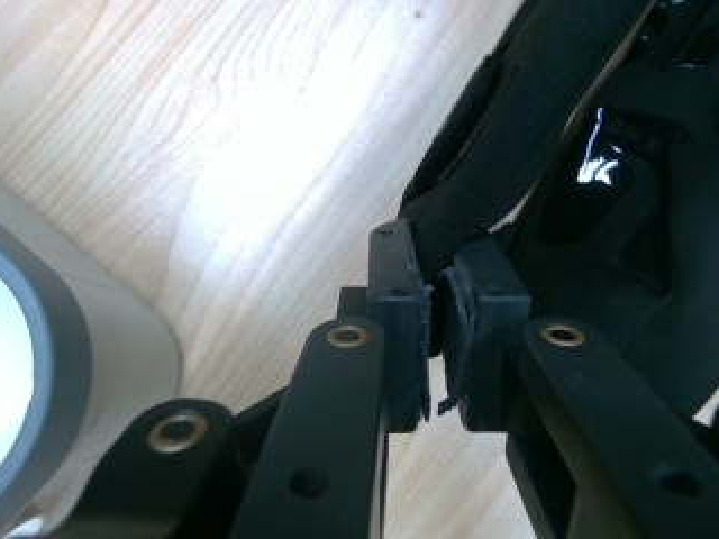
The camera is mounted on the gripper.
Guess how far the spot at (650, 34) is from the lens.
about 195 millimetres
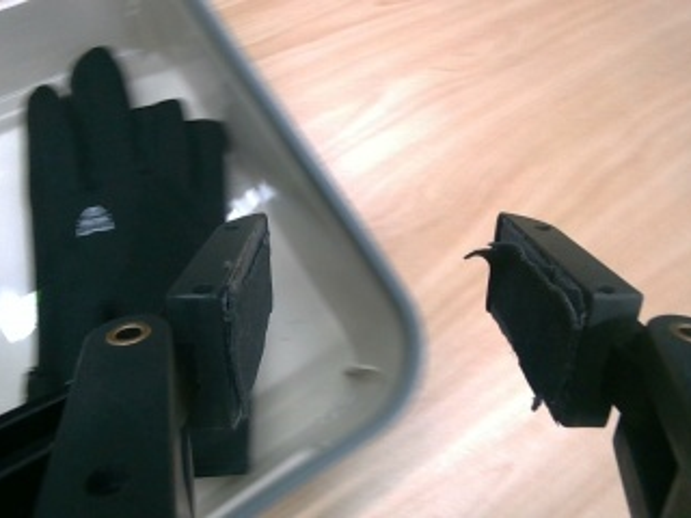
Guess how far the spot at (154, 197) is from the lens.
about 254 millimetres
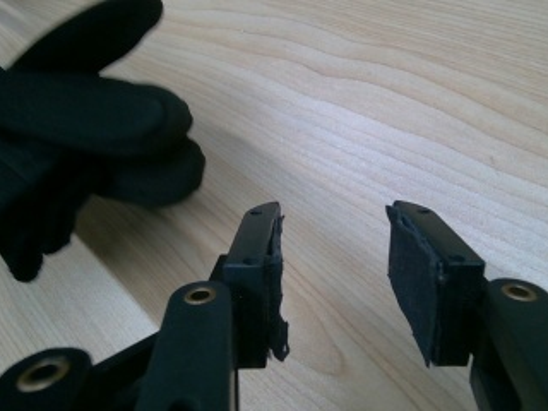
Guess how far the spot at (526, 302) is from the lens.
about 61 millimetres
